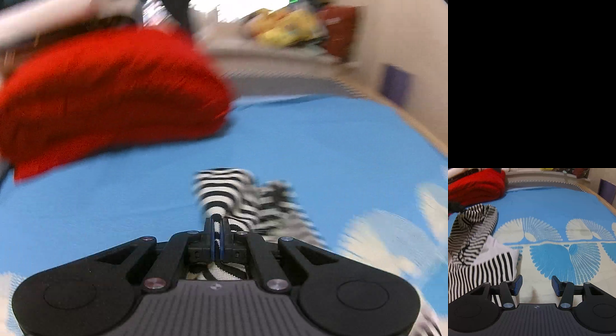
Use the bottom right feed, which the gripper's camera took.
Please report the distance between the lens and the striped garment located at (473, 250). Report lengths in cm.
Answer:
31.3
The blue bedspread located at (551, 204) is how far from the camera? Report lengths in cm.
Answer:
52.1
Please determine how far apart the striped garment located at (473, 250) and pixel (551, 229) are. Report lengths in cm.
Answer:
31.9
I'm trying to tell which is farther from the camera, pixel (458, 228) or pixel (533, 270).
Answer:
pixel (458, 228)
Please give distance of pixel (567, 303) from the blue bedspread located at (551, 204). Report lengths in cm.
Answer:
56.9
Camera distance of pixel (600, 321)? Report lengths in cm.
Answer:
3.3
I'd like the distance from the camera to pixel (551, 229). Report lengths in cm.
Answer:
38.8
